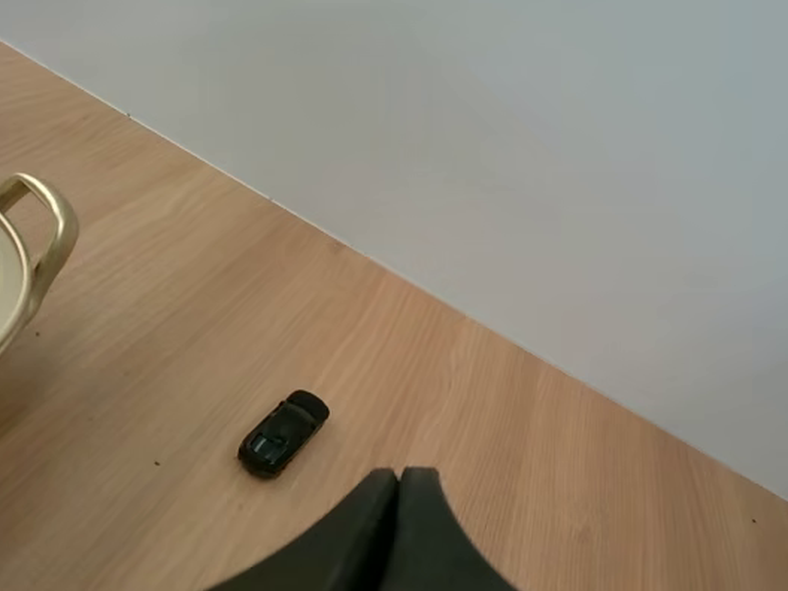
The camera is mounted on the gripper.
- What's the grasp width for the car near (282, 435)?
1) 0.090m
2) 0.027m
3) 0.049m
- 2
